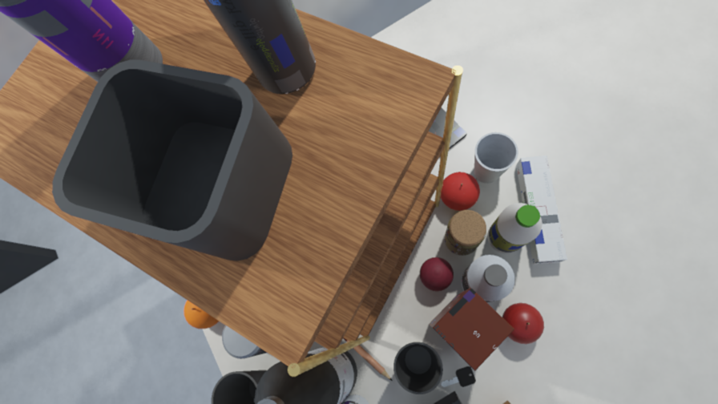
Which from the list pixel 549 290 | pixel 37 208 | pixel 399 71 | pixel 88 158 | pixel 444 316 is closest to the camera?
pixel 88 158

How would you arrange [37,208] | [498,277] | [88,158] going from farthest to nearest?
[37,208]
[498,277]
[88,158]

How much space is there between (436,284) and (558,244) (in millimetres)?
211

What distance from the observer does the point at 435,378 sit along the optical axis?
58.9 cm

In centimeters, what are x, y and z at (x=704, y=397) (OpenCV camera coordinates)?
(51.8, 29.2, 60.8)

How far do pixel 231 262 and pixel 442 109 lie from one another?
0.576 m

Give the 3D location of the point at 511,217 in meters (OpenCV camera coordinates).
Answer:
(0.221, 0.023, 0.586)

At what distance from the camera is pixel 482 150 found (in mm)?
710

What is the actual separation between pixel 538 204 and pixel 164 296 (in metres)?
1.320

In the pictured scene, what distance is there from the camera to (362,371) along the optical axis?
0.686m

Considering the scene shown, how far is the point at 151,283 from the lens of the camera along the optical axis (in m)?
1.488

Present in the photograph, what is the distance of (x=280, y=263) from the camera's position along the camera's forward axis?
31.2 cm

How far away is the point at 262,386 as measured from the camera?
456 millimetres

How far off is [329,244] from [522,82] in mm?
639

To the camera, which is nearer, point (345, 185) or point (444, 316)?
point (345, 185)

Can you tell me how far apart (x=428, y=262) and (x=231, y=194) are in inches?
18.73

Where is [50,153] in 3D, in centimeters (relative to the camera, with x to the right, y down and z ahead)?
(-28.2, -4.4, 37.1)

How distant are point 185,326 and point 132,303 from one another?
23.1 centimetres

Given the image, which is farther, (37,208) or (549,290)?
(37,208)

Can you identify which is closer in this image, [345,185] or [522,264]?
[345,185]

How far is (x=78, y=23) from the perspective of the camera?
29.4 centimetres

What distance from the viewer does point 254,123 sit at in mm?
259

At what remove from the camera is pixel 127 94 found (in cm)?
29.5
